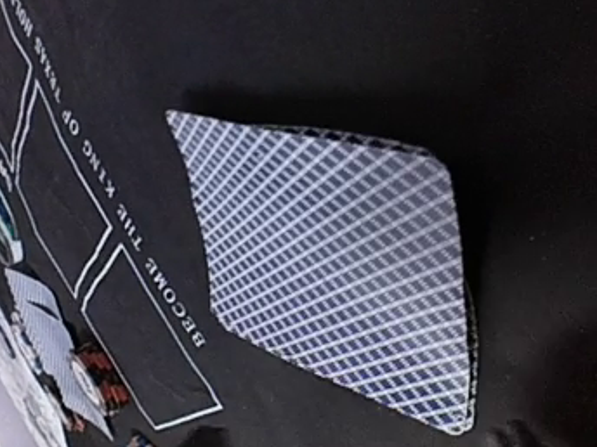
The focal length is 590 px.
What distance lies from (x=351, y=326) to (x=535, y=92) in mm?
67

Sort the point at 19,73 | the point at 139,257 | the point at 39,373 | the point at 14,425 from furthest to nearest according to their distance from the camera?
the point at 14,425 → the point at 39,373 → the point at 19,73 → the point at 139,257

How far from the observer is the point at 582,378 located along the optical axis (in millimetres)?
88

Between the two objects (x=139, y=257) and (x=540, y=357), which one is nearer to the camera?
(x=540, y=357)

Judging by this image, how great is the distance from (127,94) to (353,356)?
98mm

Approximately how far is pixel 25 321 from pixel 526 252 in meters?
0.363

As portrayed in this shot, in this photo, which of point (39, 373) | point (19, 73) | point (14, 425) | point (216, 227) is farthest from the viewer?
point (14, 425)

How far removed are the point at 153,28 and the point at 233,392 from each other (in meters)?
0.117

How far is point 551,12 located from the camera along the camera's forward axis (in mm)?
71

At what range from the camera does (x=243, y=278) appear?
0.151 meters

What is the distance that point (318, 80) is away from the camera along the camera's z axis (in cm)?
10.9

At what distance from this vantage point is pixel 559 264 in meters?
0.083

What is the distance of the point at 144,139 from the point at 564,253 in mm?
124

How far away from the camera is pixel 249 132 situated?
0.125m

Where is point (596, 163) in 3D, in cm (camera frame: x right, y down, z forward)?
(4.1, -0.8, 7.4)

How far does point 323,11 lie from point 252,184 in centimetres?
4.5

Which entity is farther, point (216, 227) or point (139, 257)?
point (139, 257)

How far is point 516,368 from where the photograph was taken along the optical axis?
0.097 meters

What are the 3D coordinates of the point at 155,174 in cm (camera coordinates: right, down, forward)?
(-4.2, -1.4, 17.1)

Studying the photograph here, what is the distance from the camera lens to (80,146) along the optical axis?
0.207m

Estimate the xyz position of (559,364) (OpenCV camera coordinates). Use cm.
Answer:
(4.3, 2.5, 9.0)

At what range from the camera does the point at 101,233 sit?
22.2cm

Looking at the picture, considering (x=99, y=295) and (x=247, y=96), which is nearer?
(x=247, y=96)
